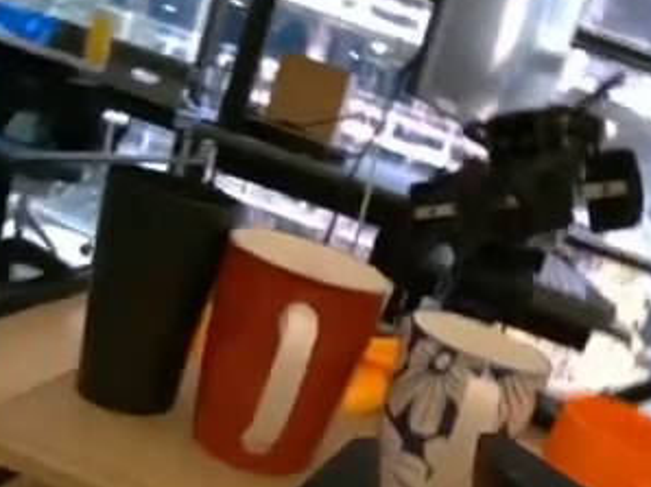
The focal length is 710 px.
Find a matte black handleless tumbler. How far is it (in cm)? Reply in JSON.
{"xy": [167, 221], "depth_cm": 36.4}
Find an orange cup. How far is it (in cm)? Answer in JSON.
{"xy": [612, 448], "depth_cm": 37.6}
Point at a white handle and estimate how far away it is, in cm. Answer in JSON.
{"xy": [298, 319], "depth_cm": 33.6}
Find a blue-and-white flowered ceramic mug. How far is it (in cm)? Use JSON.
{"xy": [472, 374], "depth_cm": 35.9}
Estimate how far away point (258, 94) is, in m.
1.276
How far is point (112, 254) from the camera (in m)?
0.373
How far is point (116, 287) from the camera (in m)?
0.378
